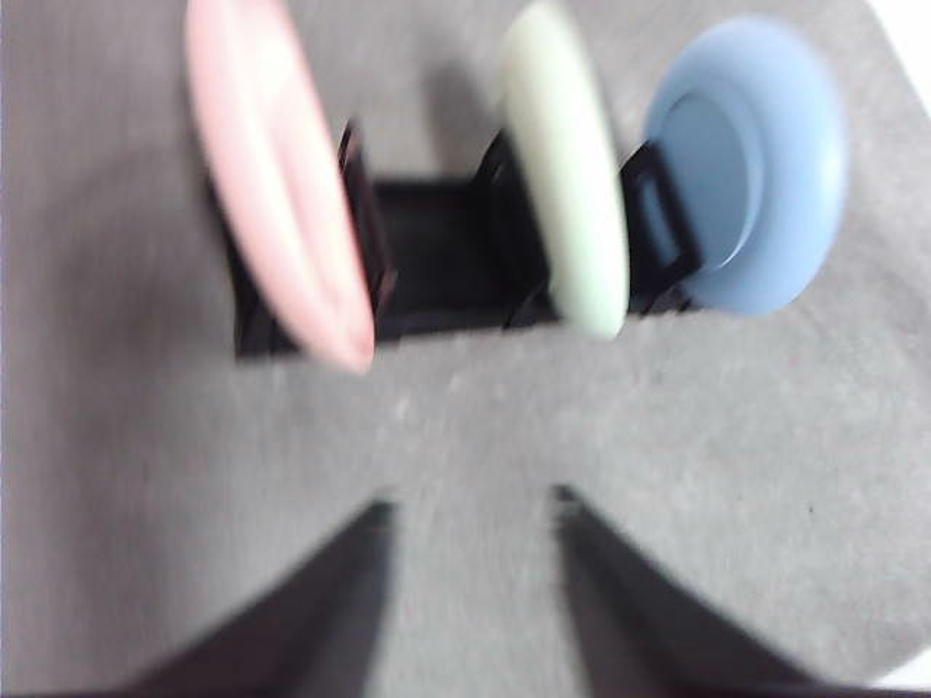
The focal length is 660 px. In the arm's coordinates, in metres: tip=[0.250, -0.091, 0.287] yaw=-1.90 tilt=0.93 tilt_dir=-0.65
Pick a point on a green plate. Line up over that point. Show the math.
Green plate: pixel (570, 160)
Where the gripper would land: (276, 644)
Error right in the picture ≈ 0.085 m
Error up in the picture ≈ 0.201 m
Picture right, in the arm's axes = (cos(yaw), sin(yaw)) = (cos(-1.90), sin(-1.90)) = (-0.323, -0.946)
Picture up, in the arm's axes = (-sin(yaw), cos(yaw)) = (0.946, -0.323)
Move = error right × picture right + error up × picture up = 0.085 × (-0.323, -0.946) + 0.201 × (0.946, -0.323) = (0.163, -0.145) m
New position = tip + move = (0.250, -0.091) + (0.163, -0.145) = (0.413, -0.236) m
Distance to move = √(0.163² + (-0.145)²) = 0.218 m
Lined up to begin with (within 0.02 m)? 0.218 ≥ 0.02, so no
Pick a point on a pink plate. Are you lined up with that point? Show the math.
Pink plate: pixel (275, 191)
Where the gripper would land: (276, 644)
Error right in the picture ≈ -0.045 m
Error up in the picture ≈ 0.136 m
Picture right, in the arm's axes = (cos(yaw), sin(yaw)) = (cos(-1.90), sin(-1.90)) = (-0.323, -0.946)
Picture up, in the arm's axes = (-sin(yaw), cos(yaw)) = (0.946, -0.323)
Move = error right × picture right + error up × picture up = -0.045 × (-0.323, -0.946) + 0.136 × (0.946, -0.323) = (0.143, -0.001) m
New position = tip + move = (0.250, -0.091) + (0.143, -0.001) = (0.393, -0.092) m
Distance to move = √(0.143² + (-0.001)²) = 0.143 m
Lined up (within 0.02 m)? 0.143 ≥ 0.02, so no
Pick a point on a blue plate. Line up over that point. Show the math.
Blue plate: pixel (757, 160)
Where the gripper would land: (276, 644)
Error right in the picture ≈ 0.220 m
Error up in the picture ≈ 0.259 m
Picture right, in the arm's axes = (cos(yaw), sin(yaw)) = (cos(-1.90), sin(-1.90)) = (-0.323, -0.946)
Picture up, in the arm's axes = (-sin(yaw), cos(yaw)) = (0.946, -0.323)
Move = error right × picture right + error up × picture up = 0.220 × (-0.323, -0.946) + 0.259 × (0.946, -0.323) = (0.174, -0.292) m
New position = tip + move = (0.250, -0.091) + (0.174, -0.292) = (0.424, -0.383) m
Distance to move = √(0.174² + (-0.292)²) = 0.340 m
Lined up to begin with (within 0.02 m)? 0.340 ≥ 0.02, so no
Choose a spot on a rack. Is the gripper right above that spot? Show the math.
Rack: pixel (438, 269)
Where the gripper would land: (276, 644)
Error right in the picture ≈ 0.072 m
Error up in the picture ≈ 0.240 m
Picture right, in the arm's axes = (cos(yaw), sin(yaw)) = (cos(-1.90), sin(-1.90)) = (-0.323, -0.946)
Picture up, in the arm's axes = (-sin(yaw), cos(yaw)) = (0.946, -0.323)
Move = error right × picture right + error up × picture up = 0.072 × (-0.323, -0.946) + 0.240 × (0.946, -0.323) = (0.204, -0.146) m
New position = tip + move = (0.250, -0.091) + (0.204, -0.146) = (0.454, -0.237) m
Distance to move = √(0.204² + (-0.146)²) = 0.251 m
Lined up (within 0.02 m)? 0.251 ≥ 0.02, so no
